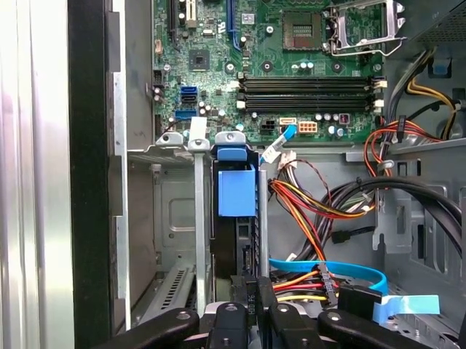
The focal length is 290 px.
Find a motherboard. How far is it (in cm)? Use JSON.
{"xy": [250, 65], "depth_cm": 30.3}
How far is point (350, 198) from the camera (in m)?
0.29
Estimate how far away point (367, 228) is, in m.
0.31
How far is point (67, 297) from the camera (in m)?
0.32
